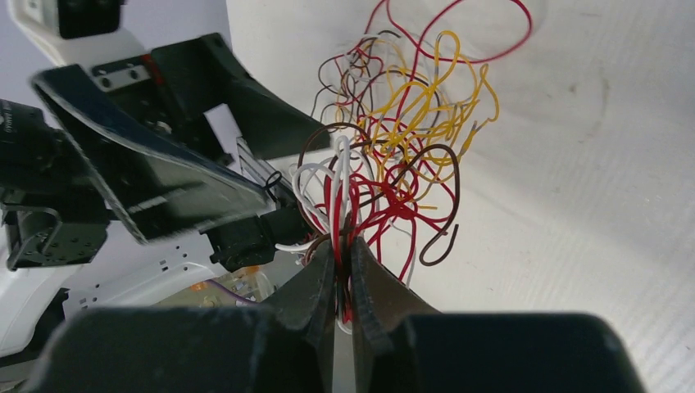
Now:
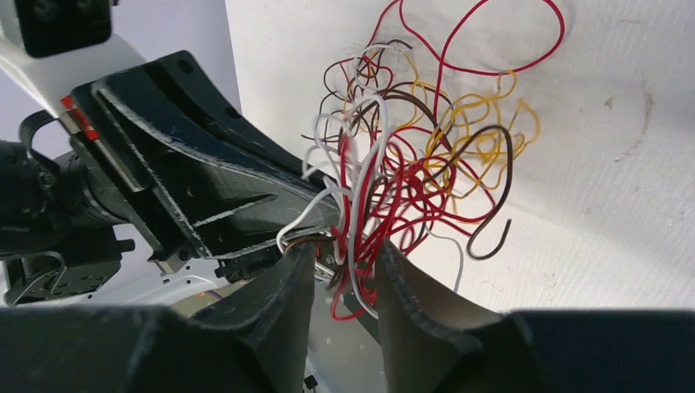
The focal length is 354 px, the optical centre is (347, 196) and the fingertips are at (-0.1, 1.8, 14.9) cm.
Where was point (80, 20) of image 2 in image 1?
[100, 13]
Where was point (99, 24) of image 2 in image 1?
[112, 18]
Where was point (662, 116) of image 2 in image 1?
[617, 100]
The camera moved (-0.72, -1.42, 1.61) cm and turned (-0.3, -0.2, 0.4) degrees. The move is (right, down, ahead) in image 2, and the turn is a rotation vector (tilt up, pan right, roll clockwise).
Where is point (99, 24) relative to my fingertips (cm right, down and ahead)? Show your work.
Same point in image 1: (112, 18)
Lens distortion: too large to triangulate
Estimated depth ≈ 16.9 cm
Right of the camera ≈ -12.0 cm
Down from the camera ≈ -8.3 cm
Offset = (right, down, depth) - fingertips = (-12.0, -8.3, 16.9) - (-0.1, 1.8, 14.9) = (-11.9, -10.1, 2.0) cm
If I closed now, would that point be between the fingertips? no
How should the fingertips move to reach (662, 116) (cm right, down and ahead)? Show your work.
Same point in image 1: (617, 100)
Lens distortion: small
Without the rotation = (617, 100) rotated by (0.3, 0.2, -0.4) degrees = (619, 96)
Disparity in x = 619 - 662 = -43 px
Pixels from centre = 619 - 347 = 272 px
Depth = (focal length * move right - pixels from centre * move ahead) / disparity = (354 * (-0.72) - 272 * 1.61) / (-43) = (-254.88 - 437.92) / (-43) = -692.8 / (-43) = 16.1 cm
Right of the camera ≈ 14.6 cm
Down from the camera ≈ -3.7 cm
Offset = (right, down, depth) - fingertips = (14.6, -3.7, 16.1) - (-0.1, 1.8, 14.9) = (14.7, -5.5, 1.2) cm
If I closed now, would that point be between the fingertips? no
